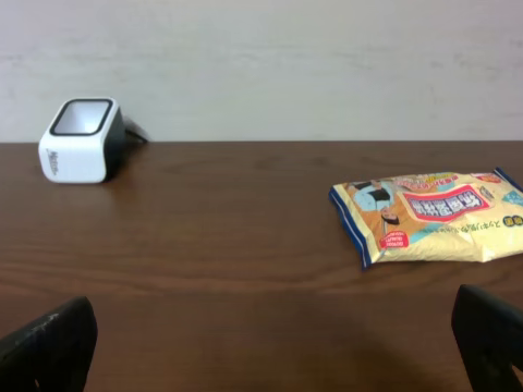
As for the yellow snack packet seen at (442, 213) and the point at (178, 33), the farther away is the point at (178, 33).
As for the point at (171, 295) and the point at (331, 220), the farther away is the point at (331, 220).
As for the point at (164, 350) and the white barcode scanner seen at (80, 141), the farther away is the white barcode scanner seen at (80, 141).
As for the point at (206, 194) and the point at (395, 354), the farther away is the point at (206, 194).
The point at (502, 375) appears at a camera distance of 8.1 centimeters.
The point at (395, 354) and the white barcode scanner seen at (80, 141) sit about 43.2 centimeters from each other.
